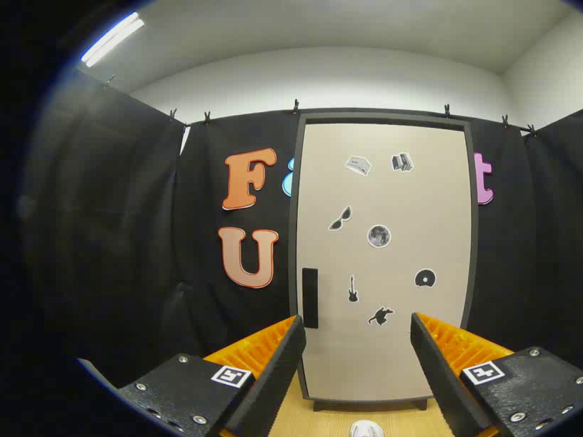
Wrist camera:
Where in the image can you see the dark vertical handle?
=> (309,298)
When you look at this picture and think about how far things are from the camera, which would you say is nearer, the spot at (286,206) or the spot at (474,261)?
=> The spot at (474,261)
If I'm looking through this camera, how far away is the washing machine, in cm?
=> Not in view
